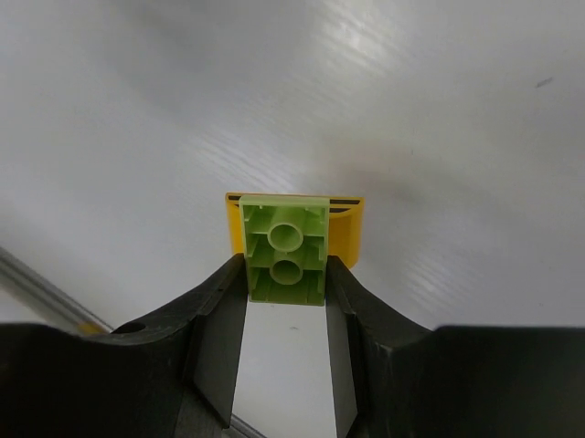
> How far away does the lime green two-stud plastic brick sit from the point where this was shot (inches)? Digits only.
5.2
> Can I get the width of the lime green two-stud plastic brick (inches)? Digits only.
1.2
